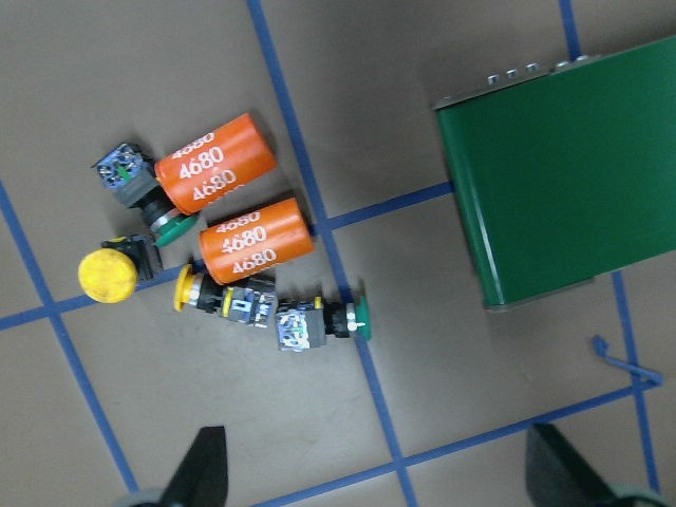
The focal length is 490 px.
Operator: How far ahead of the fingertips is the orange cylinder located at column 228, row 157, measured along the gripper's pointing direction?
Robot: 20.7 cm along the approach axis.
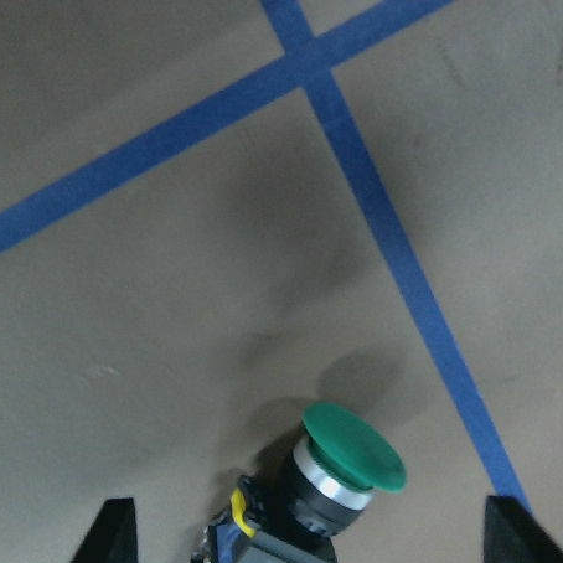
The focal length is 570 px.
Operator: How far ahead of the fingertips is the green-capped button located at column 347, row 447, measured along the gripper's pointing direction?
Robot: 1.1 cm along the approach axis.
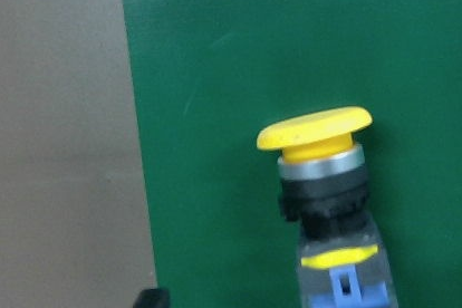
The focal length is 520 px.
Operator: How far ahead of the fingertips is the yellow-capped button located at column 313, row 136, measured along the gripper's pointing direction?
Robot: 0.8 cm along the approach axis.
